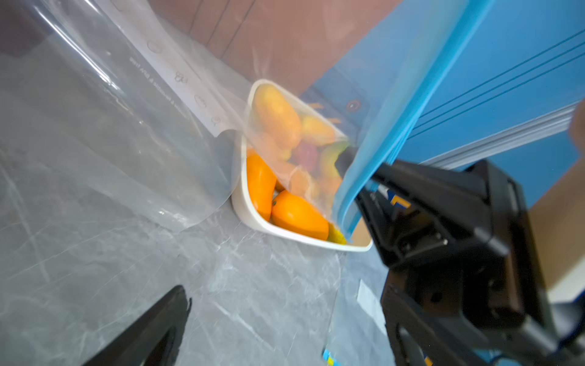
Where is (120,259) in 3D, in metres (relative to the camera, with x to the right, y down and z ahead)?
(-0.185, 0.083, 0.229)

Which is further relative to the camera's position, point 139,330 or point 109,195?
point 109,195

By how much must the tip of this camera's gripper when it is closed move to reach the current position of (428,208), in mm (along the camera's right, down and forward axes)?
(78, -36, 17)

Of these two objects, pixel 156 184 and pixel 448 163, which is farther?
pixel 448 163

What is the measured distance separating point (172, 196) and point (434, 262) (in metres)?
0.298

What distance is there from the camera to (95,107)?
0.260m

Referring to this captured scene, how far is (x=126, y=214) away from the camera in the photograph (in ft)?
0.805

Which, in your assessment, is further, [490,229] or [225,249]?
[225,249]

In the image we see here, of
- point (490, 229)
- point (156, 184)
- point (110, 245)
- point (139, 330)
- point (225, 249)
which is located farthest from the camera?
point (225, 249)

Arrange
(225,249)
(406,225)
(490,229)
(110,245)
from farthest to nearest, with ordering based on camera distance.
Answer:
(225,249) → (110,245) → (406,225) → (490,229)

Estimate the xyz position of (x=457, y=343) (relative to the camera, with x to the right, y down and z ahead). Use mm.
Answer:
(52, 47, 63)

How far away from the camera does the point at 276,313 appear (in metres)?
0.331

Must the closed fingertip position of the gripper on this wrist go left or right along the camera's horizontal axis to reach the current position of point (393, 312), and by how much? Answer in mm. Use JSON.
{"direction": "right", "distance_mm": 46}

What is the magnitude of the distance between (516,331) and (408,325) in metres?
0.044

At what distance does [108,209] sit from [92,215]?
1.4 centimetres

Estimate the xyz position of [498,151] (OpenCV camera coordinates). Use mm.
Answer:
(691, -86, 663)

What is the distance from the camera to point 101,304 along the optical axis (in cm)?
20.8

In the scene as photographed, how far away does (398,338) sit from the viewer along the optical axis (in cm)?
8.4

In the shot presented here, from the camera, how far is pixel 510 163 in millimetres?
641

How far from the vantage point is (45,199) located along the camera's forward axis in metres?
0.206

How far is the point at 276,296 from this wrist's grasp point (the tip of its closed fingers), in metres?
0.279

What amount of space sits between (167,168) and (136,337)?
0.268 m

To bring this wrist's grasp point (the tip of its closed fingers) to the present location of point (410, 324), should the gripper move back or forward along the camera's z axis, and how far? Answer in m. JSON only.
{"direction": "back", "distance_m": 0.019}

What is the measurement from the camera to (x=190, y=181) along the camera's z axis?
30.9cm

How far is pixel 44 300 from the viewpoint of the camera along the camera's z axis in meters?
0.185

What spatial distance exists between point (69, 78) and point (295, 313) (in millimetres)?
450

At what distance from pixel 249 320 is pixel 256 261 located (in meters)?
0.076
